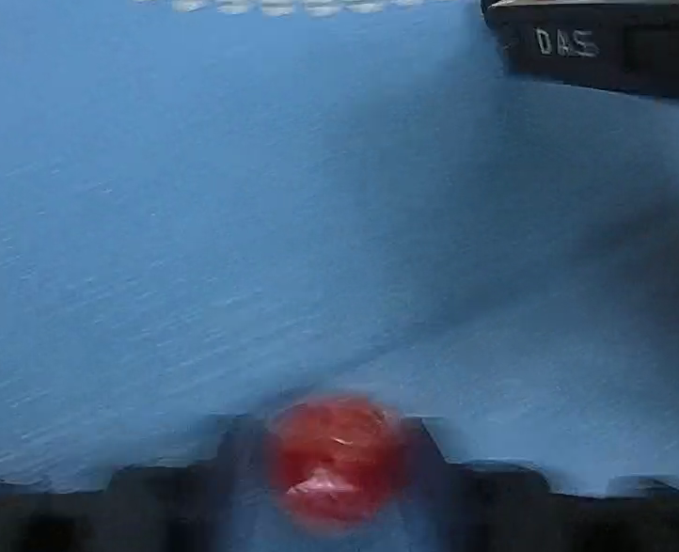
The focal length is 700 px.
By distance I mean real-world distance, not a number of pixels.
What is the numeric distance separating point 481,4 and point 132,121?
0.128 m

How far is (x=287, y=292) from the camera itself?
184 mm

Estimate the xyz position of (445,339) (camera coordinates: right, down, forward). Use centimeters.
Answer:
(2.7, 1.7, 18.0)

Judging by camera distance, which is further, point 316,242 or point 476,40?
point 476,40

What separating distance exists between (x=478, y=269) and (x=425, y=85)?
6.6 cm

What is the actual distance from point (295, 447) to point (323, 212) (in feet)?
0.258

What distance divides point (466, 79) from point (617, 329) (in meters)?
0.093

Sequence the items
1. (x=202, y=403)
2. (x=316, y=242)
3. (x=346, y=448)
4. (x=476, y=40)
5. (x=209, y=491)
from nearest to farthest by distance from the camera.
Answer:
(x=209, y=491) < (x=346, y=448) < (x=202, y=403) < (x=316, y=242) < (x=476, y=40)

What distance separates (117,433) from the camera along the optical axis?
16.5cm

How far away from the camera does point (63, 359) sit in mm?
173

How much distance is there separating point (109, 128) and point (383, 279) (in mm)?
96

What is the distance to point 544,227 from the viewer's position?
19.7 cm

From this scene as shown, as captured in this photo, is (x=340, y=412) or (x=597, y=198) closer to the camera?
(x=340, y=412)

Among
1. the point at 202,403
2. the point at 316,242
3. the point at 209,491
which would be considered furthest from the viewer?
the point at 316,242

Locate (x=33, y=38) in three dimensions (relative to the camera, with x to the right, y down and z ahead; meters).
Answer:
(-0.108, -0.083, 0.219)

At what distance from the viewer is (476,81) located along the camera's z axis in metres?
0.219

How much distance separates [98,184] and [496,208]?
116 mm

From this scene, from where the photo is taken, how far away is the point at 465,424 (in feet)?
0.560

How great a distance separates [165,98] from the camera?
21.0cm

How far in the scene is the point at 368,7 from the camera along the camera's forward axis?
0.756ft

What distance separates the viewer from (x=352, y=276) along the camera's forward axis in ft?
0.613

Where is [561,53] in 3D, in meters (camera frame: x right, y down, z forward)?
(0.054, -0.054, 0.158)

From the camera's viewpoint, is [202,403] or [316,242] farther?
[316,242]
